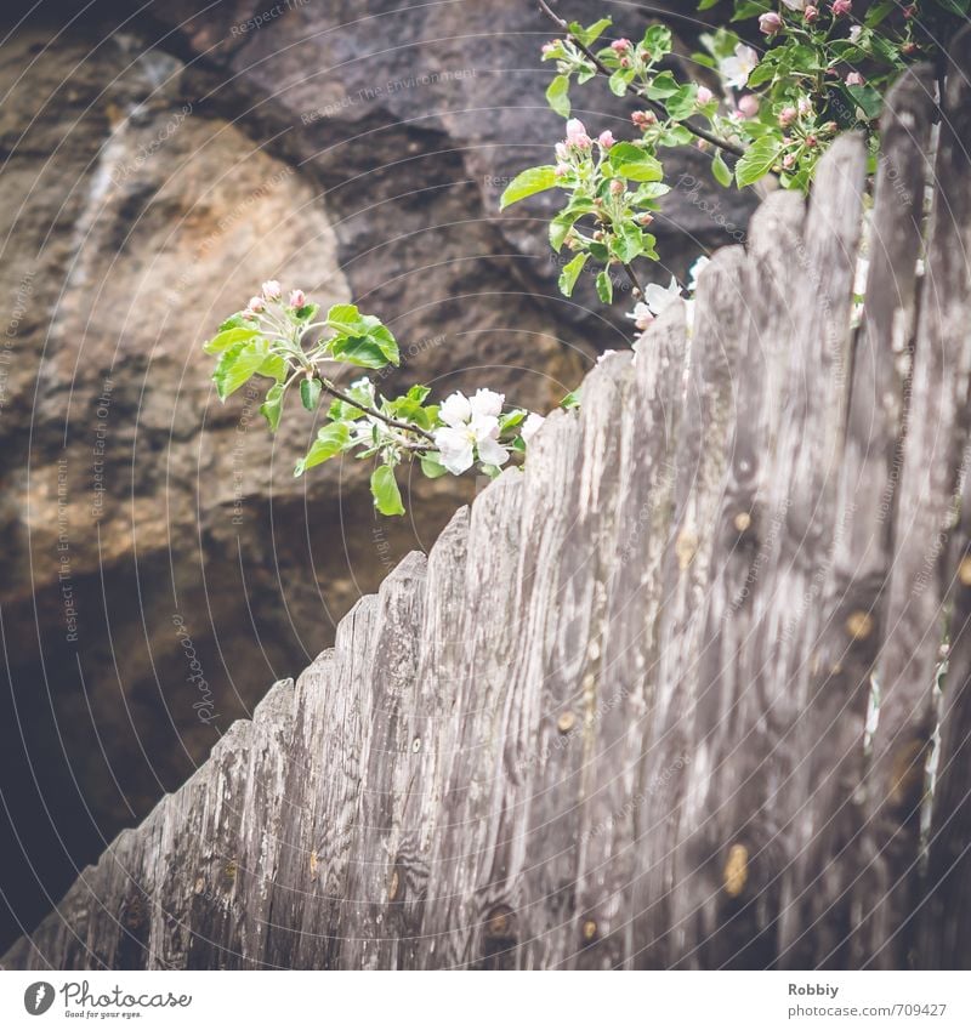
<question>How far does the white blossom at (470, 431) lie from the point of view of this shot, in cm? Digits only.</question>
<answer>72.4</answer>
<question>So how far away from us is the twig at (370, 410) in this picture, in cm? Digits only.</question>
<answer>75.2</answer>
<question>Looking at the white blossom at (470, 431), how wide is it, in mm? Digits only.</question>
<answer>45</answer>
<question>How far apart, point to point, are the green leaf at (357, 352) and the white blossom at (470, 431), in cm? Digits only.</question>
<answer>8.2</answer>
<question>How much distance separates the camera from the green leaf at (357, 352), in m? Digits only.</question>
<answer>0.704</answer>
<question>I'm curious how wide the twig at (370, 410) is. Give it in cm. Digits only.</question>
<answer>0.4</answer>
